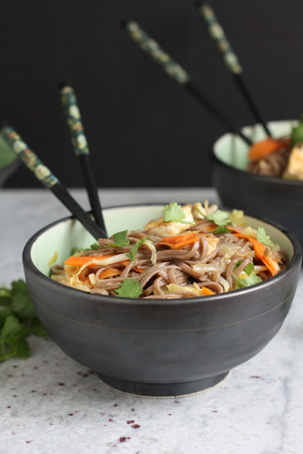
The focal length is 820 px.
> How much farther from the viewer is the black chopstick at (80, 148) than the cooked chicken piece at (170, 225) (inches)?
Around 3.1 in, I think.
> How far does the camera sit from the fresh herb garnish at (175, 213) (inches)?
The camera is 19.1 in from the fresh herb garnish at (175, 213).
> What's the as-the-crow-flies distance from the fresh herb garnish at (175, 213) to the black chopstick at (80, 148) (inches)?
It comes to 4.1 in.
